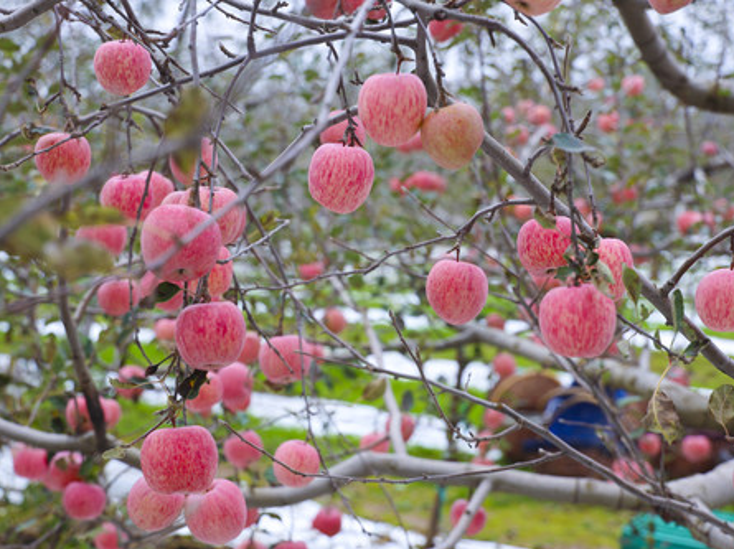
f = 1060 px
whats closer to the camera the apple at (172,239) or the cluster of apples at (390,129) The apple.
Would you mind estimating how wide the apple at (172,239) is in millimetres? 82mm.
What would you say the width of the cluster of apples at (390,129) is in millimetres? 192mm.
How far is it from the cluster of apples at (390,129) over to the apple at (172,239) in millimetres? 293mm.
